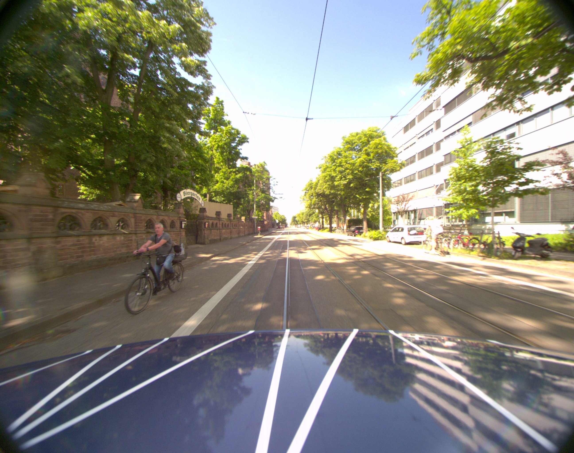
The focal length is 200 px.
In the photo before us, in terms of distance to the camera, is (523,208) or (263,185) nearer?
(523,208)

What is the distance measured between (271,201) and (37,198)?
38.6 m

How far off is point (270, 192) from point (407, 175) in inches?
1126

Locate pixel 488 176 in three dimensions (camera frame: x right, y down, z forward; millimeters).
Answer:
(9020, -2369, 9093)

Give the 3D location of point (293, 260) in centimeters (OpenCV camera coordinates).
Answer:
(27, 149, 955)

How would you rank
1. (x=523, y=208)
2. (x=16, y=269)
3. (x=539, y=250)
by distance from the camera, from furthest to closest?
(x=523, y=208) > (x=539, y=250) > (x=16, y=269)

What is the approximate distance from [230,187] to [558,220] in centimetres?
3313

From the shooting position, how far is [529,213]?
1662 cm

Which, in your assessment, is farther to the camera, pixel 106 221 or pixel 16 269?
pixel 106 221

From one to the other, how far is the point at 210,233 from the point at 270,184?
31011 mm

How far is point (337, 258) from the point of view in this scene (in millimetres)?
9883

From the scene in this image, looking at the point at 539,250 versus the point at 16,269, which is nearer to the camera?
the point at 16,269

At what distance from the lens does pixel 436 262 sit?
8748 mm

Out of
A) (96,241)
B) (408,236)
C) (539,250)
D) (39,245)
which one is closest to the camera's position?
(39,245)

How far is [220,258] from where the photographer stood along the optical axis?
36.1 ft

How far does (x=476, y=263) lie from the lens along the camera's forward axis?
29.4ft

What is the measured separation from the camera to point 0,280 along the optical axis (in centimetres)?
464

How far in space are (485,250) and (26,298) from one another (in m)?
16.3

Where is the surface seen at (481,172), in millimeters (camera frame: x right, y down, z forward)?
(8897, -2567, 9273)

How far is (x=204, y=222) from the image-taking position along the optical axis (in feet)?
51.6

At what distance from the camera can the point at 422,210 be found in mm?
32641

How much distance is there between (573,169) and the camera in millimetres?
11928

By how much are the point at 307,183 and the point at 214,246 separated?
92.8 feet
